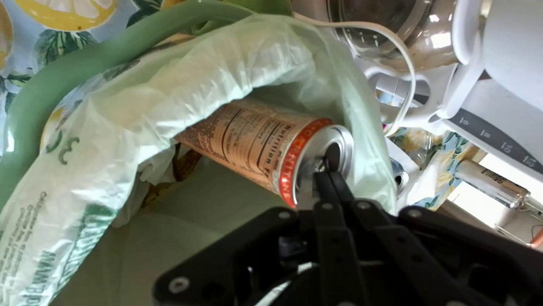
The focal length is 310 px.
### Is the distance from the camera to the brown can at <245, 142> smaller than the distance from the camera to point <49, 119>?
yes

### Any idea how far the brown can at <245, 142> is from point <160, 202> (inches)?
Around 8.4 inches, point to point.

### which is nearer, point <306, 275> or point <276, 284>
Point <306, 275> is nearer the lens.

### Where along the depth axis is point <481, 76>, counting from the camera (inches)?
Roughly 10.7 inches.

